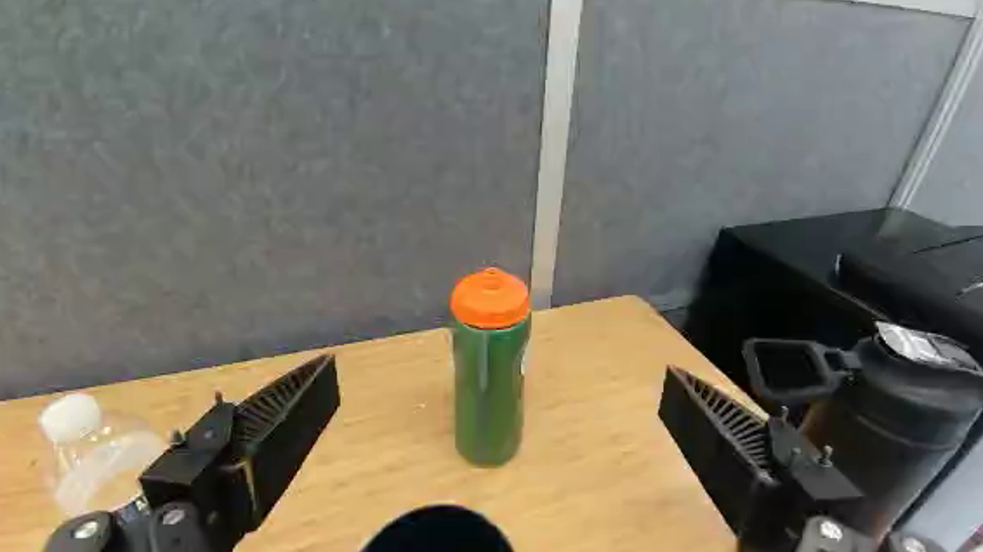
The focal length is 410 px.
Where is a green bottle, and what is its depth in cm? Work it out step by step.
Location: (488, 299)
Edge pixels: (455, 366), (523, 366)
Size in the image = 523 - 455 = 68 px
Real size ≈ 6.0 cm
Distance = focal length * real size / size in the image = 410 * 6.0 / 68 = 36.2 cm
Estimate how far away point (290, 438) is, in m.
0.14
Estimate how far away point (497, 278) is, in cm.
35.9
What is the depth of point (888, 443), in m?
0.24
